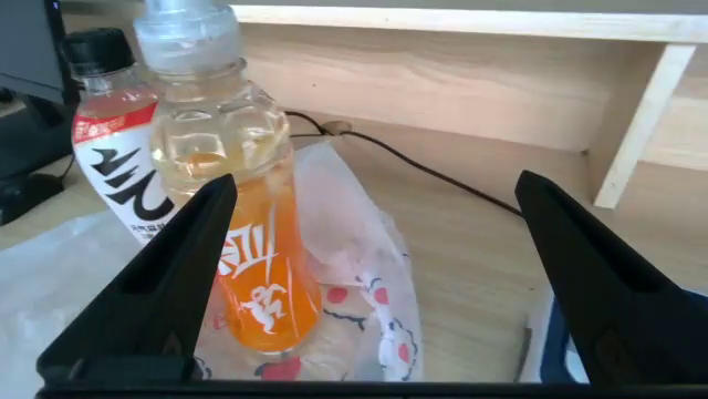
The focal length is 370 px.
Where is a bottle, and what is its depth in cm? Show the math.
Location: (222, 126)
Edges: (165, 186), (293, 162)
Span in the image = sqrt((293 - 165)^2 + (186 - 162)^2) = 130 px
Real span ≈ 5.8 cm
Depth = focal length * real span / span in the image = 370 * 5.8 / 130 = 16.5 cm
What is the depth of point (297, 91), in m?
0.540
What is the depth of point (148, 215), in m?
0.213
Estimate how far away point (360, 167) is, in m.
0.431
